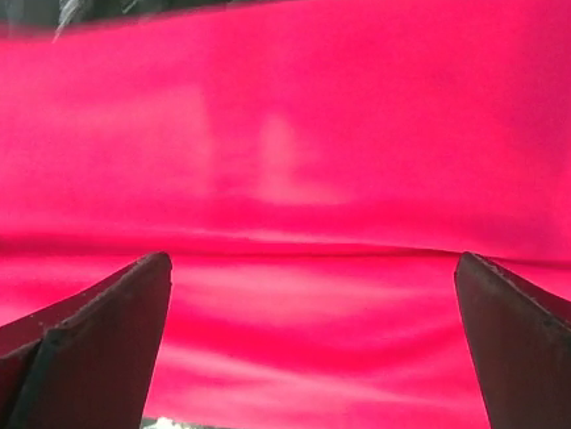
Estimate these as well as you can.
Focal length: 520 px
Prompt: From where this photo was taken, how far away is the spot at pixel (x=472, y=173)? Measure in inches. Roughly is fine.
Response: I'd estimate 8 in.

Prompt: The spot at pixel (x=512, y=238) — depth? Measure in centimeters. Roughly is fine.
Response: 21 cm, roughly.

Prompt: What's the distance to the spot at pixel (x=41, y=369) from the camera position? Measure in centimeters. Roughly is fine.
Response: The camera is 8 cm from the spot at pixel (x=41, y=369).

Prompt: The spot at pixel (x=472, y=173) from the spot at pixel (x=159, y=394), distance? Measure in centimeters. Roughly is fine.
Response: Estimated: 20 cm.

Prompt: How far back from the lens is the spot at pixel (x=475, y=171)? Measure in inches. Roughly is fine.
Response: I'd estimate 8 in.

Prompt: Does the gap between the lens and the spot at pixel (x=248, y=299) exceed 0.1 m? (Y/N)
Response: Y

